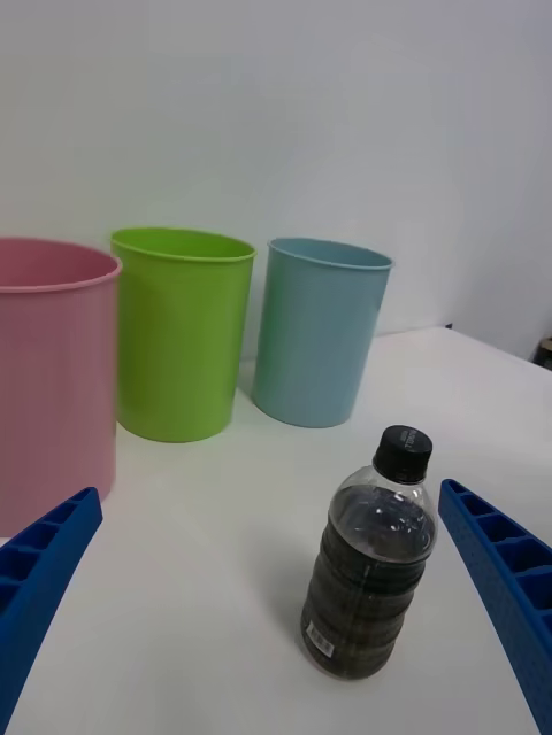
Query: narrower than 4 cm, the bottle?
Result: No.
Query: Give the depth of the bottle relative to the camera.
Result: Approximately 26.8 cm.
